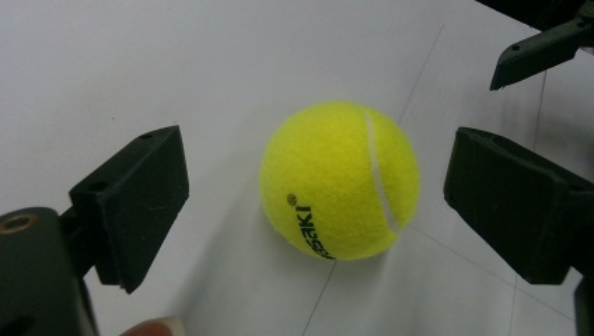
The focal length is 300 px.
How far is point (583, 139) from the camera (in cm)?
22.8
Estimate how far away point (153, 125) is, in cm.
16.2
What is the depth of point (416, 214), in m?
0.17
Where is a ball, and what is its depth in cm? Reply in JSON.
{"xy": [339, 181], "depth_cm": 10.0}
